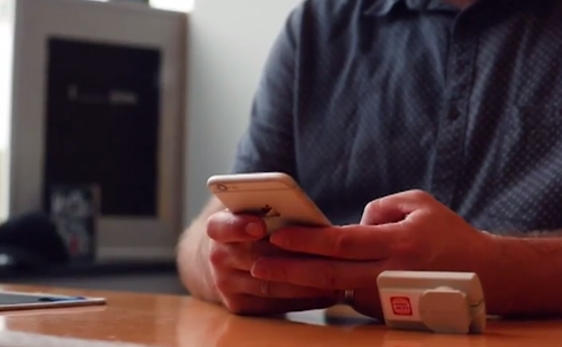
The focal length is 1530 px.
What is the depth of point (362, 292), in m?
1.216
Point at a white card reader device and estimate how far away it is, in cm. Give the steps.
Location: (432, 301)
Edge pixels: (379, 294), (485, 308)
Size in pixels = √((485 − 379)² + (308 − 294)²) = 107 px
Real size ≈ 7.7 cm
Distance = focal length × real size / size in pixels = 1530 × 7.7 / 107 = 110.1 cm
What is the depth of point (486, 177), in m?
1.577
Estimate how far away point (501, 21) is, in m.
1.631
